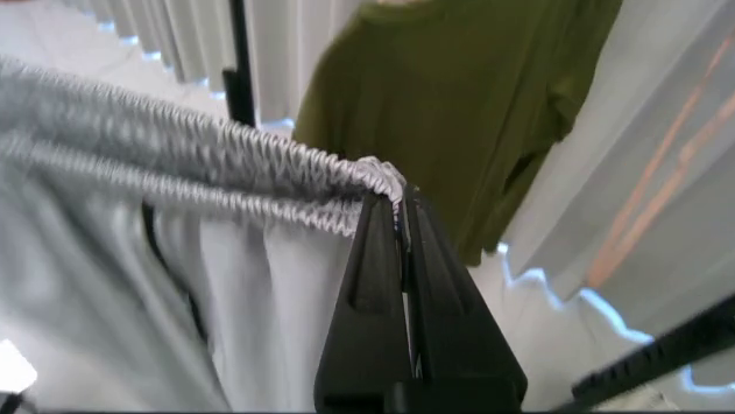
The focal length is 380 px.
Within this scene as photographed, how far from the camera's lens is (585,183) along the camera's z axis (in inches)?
39.88

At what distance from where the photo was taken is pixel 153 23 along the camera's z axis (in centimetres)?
172.7

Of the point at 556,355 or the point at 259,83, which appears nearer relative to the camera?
the point at 556,355

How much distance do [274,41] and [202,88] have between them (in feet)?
1.970

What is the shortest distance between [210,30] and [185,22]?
167 mm

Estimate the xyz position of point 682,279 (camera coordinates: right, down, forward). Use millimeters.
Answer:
(858, 197, 1017)

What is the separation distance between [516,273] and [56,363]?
53.71 inches

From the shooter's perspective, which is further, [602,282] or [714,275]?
[602,282]

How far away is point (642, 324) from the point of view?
117.8cm

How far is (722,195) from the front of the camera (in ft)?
2.794

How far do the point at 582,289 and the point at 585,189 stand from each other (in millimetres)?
371

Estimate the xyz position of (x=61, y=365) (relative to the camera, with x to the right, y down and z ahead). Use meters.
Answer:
(-0.777, 0.402, 0.925)

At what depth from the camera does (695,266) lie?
97.4 cm

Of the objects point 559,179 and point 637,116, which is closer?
point 637,116

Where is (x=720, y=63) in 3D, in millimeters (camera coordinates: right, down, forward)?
(690, -280, 730)

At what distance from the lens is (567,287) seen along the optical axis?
1217mm

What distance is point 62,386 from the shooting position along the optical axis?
896 mm

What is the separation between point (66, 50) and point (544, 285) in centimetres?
243.3

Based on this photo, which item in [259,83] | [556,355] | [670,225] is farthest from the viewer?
[259,83]

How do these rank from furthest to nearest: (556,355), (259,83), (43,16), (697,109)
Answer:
1. (43,16)
2. (259,83)
3. (556,355)
4. (697,109)

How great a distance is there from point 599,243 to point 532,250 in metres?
0.190

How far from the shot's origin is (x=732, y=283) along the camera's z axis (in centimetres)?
94.5

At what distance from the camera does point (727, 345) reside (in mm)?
390
